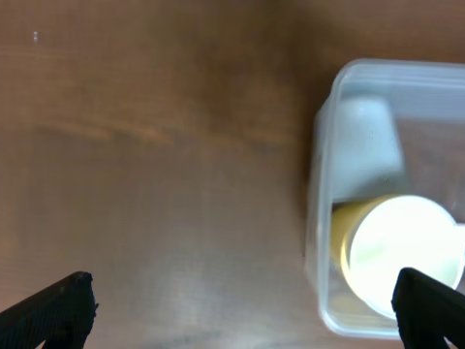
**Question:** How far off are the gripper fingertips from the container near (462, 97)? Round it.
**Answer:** about 26 centimetres

